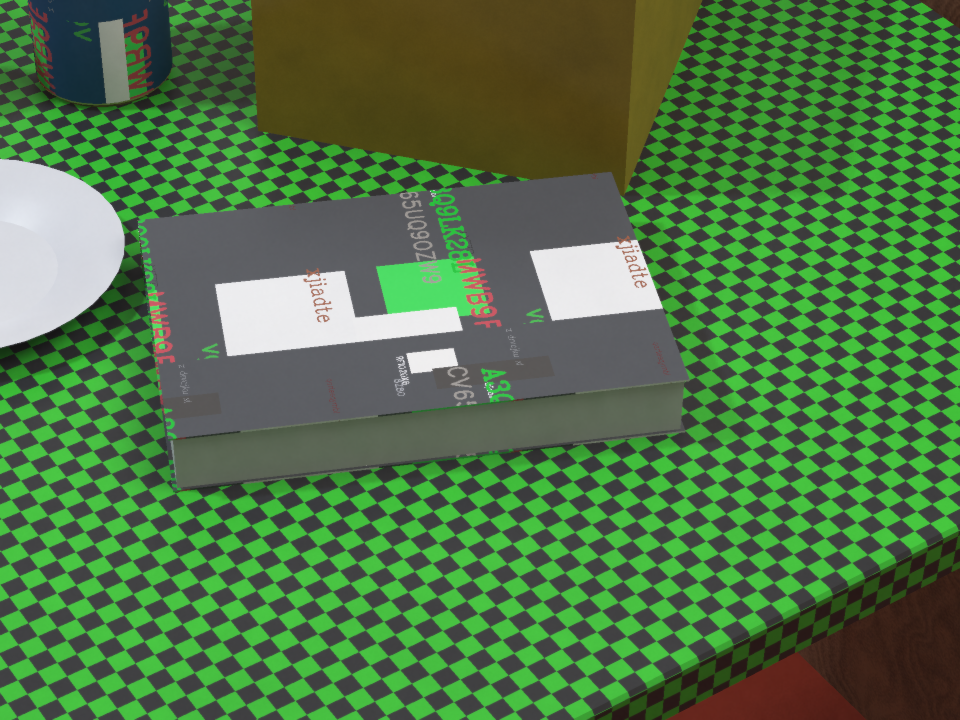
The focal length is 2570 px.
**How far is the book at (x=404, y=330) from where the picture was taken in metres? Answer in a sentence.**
The camera sees the book at (x=404, y=330) at a depth of 1.19 m.

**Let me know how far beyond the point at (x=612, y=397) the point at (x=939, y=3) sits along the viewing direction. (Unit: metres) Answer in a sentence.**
Along the optical axis, the point at (x=939, y=3) is offset behind the point at (x=612, y=397) by 0.55 m.

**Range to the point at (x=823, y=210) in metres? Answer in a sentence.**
Looking through the camera, the point at (x=823, y=210) is about 1.32 m away.

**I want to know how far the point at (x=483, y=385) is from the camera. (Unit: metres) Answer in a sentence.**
Measured from the camera, the point at (x=483, y=385) is 1.16 m away.

